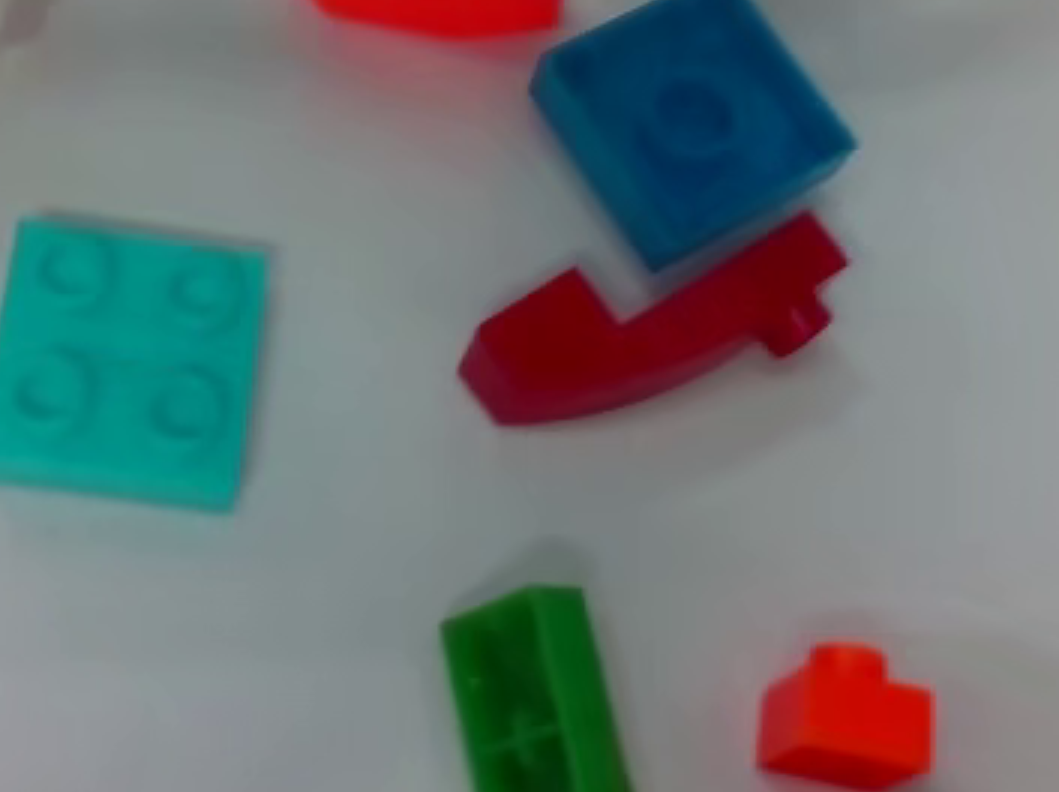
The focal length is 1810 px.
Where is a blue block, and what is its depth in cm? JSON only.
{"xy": [679, 106], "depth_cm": 24.6}
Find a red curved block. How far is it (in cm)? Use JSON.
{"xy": [547, 361], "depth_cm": 22.6}
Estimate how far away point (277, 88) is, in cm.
25.1
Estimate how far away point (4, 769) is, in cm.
21.0
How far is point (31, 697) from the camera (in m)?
0.214
